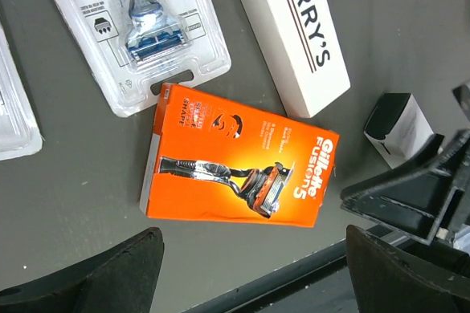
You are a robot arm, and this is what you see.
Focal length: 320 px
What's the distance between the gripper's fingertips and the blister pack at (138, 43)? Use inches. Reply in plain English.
Right now, the blister pack at (138, 43) is 6 in from the gripper tips.
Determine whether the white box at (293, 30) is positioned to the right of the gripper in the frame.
Yes
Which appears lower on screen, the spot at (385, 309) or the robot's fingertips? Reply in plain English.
In the camera image, the spot at (385, 309) appears lower than the robot's fingertips.
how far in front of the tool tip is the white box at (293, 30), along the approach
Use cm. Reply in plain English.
Looking down the gripper's axis, the fingertips are behind the white box at (293, 30) by 18 cm.
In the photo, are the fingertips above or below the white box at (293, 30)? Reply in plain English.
In the photo, the fingertips are below the white box at (293, 30).
